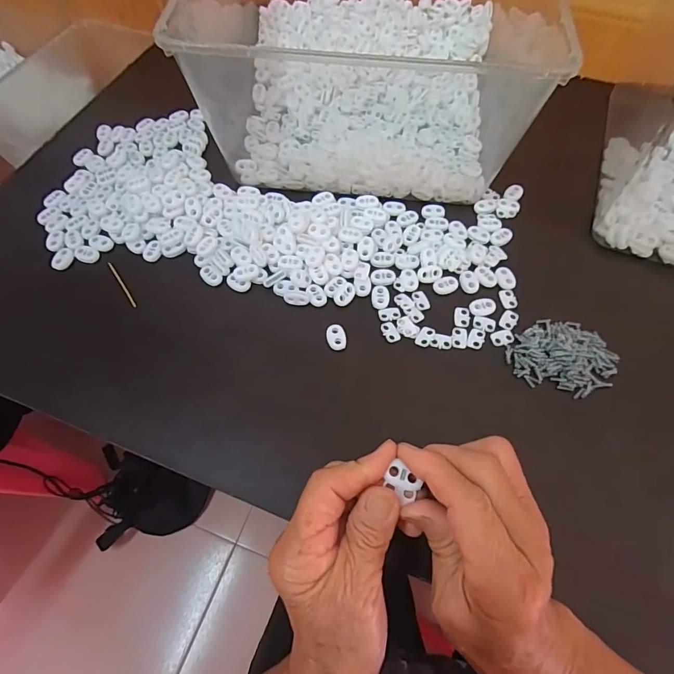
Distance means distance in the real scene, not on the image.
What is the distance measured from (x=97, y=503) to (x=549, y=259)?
100.8 cm

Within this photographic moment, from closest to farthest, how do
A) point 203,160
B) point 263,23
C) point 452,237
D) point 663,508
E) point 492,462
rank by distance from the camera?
1. point 492,462
2. point 663,508
3. point 452,237
4. point 203,160
5. point 263,23

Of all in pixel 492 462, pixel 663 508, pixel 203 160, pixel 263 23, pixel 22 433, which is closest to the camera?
pixel 492 462

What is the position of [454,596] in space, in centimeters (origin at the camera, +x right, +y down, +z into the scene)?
(5.6, 12.5, 19.5)

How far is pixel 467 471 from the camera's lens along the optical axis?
204 mm

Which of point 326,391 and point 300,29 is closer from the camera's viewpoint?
point 326,391

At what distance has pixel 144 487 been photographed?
2.995 ft

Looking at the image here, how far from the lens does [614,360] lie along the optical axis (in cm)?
33.1

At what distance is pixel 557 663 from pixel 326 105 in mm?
509

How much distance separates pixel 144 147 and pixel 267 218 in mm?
178

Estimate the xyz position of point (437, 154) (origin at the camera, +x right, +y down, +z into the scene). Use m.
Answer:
(0.106, -0.193, 0.428)

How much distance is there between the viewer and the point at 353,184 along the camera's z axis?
15.87 inches

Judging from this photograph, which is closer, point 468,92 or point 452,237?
point 452,237

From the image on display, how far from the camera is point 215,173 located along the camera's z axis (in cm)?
42.4

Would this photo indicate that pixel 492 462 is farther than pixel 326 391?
No

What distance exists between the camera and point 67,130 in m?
0.442

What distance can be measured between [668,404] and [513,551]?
233 mm

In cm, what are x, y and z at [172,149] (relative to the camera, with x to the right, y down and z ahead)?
(-17.5, -20.0, 43.3)

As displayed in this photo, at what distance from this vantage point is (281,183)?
411 mm

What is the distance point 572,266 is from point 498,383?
0.147 m

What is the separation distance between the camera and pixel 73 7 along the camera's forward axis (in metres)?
0.676

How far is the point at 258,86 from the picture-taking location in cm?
46.1

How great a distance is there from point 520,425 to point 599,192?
26.6cm
